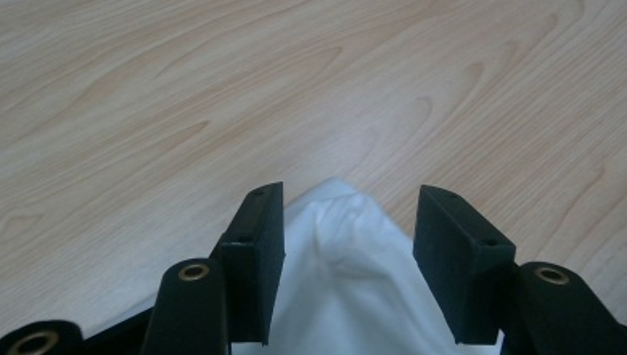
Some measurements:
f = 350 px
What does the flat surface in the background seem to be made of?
Wood or wood-look laminate
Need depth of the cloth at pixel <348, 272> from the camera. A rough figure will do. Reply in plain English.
The estimated depth of the cloth at pixel <348, 272> from the camera is 0.16 m.
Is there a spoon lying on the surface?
No, there isn't.
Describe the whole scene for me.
Two dark gripper fingers reach in from the bottom of the view, with a piece of white fabric between them. The fabric comes to a soft, wrinkled point. Behind it is a plain, light surface with a wood-grain pattern.
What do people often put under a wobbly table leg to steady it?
A folded piece of paper or cardboard
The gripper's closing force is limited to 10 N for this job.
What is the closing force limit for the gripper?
The closing force is limited to 10 N.
